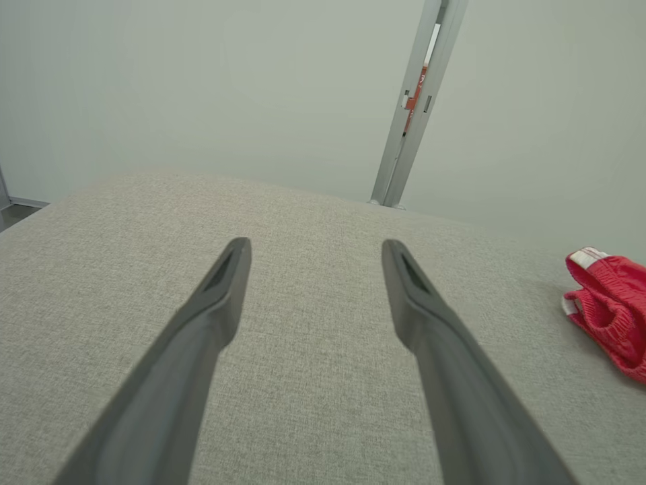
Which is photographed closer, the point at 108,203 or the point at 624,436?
the point at 624,436

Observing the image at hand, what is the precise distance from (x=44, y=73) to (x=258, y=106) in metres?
0.48

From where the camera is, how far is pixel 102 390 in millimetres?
188

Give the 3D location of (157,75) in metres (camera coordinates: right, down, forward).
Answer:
(-0.355, -0.360, 0.670)

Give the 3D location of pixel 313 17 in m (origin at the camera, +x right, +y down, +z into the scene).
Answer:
(-0.017, -0.438, 0.619)

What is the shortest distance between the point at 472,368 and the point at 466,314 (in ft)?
0.84

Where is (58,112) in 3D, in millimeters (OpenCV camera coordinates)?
(-616, -302, 706)

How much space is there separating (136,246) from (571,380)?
38.3 cm

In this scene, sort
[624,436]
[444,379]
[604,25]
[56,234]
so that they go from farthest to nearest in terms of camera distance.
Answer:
[604,25], [56,234], [624,436], [444,379]

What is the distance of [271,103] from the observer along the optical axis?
70.1cm

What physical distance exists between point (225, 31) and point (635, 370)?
774mm

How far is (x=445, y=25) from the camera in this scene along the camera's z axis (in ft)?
2.05

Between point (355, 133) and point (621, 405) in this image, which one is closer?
point (621, 405)

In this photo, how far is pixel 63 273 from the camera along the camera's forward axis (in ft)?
0.84

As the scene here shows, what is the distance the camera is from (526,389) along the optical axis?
0.25m

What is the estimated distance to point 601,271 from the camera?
0.975 ft

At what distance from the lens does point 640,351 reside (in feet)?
0.83

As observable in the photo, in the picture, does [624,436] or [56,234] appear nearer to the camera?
[624,436]

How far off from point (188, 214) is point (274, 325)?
0.599 feet

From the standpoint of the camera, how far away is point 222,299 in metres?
0.08

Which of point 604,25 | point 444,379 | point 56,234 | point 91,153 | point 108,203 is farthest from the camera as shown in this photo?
point 91,153

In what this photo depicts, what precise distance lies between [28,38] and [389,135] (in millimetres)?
806

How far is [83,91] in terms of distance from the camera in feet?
2.24
